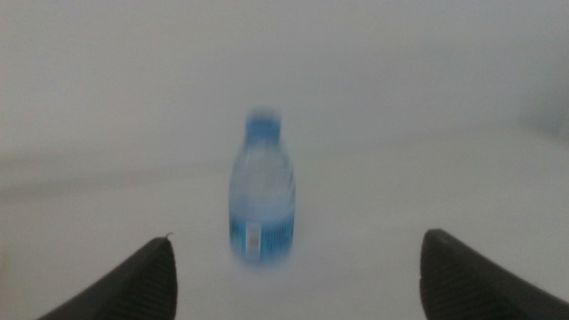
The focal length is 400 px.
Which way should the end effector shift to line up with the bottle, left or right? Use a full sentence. With respect to the fingers, the bottle is located on the left.
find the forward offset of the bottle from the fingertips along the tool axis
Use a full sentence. In the gripper's forward direction, the gap from the tips to the bottle measures 9.3 inches.
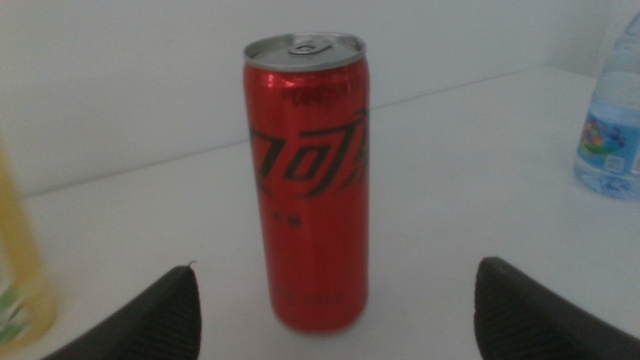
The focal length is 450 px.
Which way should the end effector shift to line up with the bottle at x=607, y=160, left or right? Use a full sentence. With respect to the fingers, the bottle at x=607, y=160 is located on the right.
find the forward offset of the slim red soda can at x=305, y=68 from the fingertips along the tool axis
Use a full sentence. In the gripper's forward direction, the gap from the tips to the slim red soda can measures 2.7 inches.
